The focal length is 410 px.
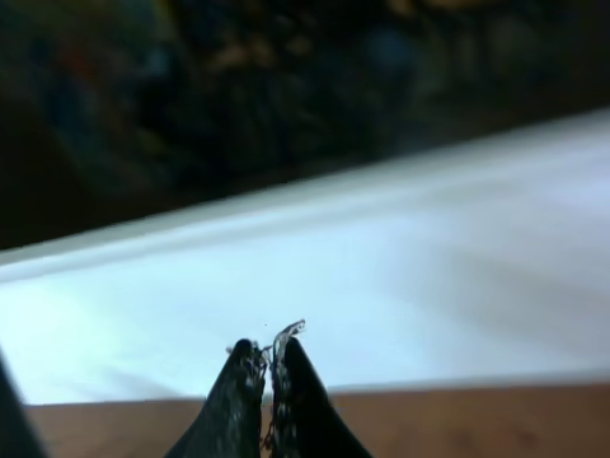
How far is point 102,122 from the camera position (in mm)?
1272

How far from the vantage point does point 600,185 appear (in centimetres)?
42.6

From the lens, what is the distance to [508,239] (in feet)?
1.552

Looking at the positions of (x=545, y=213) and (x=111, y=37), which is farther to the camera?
(x=111, y=37)

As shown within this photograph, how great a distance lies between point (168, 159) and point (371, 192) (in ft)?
3.372

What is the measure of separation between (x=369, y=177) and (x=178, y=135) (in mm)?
977

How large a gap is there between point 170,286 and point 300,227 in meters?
0.216

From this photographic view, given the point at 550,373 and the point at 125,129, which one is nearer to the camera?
the point at 550,373

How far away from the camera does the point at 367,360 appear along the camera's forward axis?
2.072 feet

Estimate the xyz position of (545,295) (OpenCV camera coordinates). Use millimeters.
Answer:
(285, 79, 519)

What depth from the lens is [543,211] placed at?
448mm

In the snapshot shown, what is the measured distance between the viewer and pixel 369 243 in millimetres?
492

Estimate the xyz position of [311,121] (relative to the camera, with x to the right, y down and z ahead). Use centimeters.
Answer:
(1.9, -33.0, 127.5)

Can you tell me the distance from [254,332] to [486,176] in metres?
0.376

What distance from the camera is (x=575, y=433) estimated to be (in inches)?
22.55

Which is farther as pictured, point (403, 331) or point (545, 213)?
point (403, 331)

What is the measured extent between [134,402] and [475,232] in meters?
0.719

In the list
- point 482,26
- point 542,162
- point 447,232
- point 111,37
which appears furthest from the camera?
point 111,37

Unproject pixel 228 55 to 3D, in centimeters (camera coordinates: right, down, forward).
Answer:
(-23.0, -51.7, 120.6)

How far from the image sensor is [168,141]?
1.303 m

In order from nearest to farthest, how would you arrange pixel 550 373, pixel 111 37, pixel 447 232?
1. pixel 447 232
2. pixel 550 373
3. pixel 111 37

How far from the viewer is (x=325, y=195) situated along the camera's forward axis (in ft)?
1.584

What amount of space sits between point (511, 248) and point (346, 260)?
0.595ft
